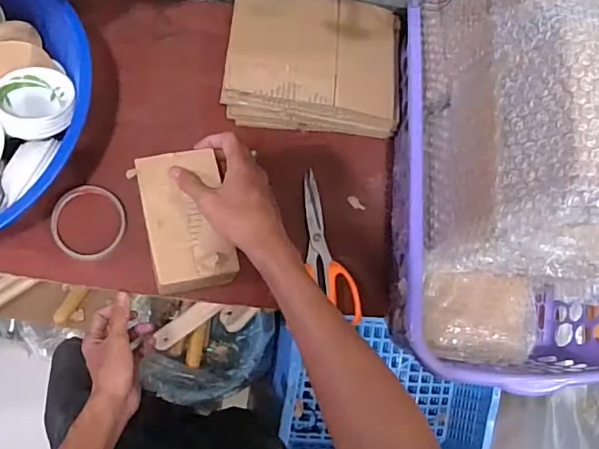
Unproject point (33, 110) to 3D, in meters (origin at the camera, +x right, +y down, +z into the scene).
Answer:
(-0.278, -0.122, 0.535)

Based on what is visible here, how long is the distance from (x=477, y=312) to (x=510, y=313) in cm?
4.4

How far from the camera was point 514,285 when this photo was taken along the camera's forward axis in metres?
0.59

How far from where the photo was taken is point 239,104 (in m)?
0.64

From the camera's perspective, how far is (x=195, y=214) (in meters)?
0.54

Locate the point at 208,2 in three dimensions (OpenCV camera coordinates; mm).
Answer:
(-111, -296, 696)

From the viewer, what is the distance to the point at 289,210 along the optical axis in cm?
64.4

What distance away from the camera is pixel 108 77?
64.1 cm

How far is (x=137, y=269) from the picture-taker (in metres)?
0.61

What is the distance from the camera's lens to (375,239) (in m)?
0.68

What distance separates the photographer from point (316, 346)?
478mm

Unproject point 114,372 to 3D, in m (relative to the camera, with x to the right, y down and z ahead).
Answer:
(-0.181, 0.153, 0.530)

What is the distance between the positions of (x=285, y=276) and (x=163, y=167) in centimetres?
17.1

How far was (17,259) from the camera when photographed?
57.7 centimetres
